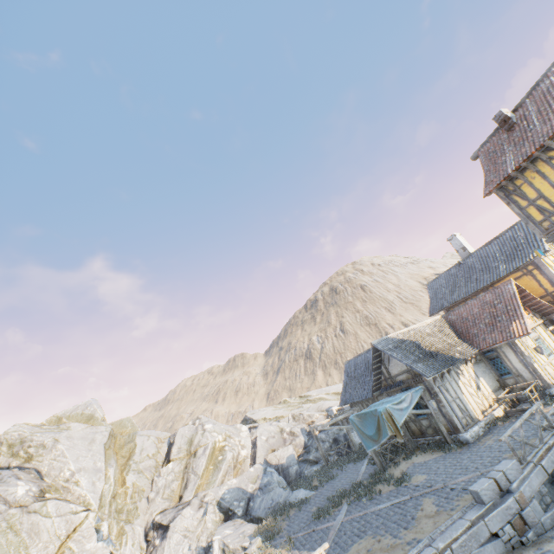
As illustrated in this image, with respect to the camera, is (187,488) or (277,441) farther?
(277,441)

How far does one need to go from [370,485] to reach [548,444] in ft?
25.8

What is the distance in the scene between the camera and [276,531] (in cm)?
1376

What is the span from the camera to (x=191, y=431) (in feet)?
81.9

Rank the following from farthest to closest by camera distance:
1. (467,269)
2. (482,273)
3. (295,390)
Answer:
1. (295,390)
2. (467,269)
3. (482,273)

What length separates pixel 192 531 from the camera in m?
17.0

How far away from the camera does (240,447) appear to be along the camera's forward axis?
78.2ft

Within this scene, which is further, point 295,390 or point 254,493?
point 295,390

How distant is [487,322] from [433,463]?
9549 millimetres

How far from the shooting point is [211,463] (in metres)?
22.0

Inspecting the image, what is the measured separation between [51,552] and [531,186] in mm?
30345

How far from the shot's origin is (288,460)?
906 inches

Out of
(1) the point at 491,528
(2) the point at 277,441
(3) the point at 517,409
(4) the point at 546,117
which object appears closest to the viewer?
(1) the point at 491,528

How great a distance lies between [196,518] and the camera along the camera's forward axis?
1767 cm

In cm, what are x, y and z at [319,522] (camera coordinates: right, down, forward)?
(199, 1139, 1285)

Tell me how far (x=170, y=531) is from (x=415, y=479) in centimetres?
1501

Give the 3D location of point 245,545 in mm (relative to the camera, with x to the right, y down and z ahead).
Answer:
(-1498, 12743, 13133)

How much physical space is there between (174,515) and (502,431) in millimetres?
19865

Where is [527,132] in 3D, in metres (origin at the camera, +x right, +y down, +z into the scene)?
(11.17, -6.47, 12.35)

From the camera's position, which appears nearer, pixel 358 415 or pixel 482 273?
pixel 358 415

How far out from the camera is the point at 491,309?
58.7 feet

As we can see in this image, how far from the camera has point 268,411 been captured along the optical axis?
123 ft

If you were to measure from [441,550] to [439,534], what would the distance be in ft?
2.82
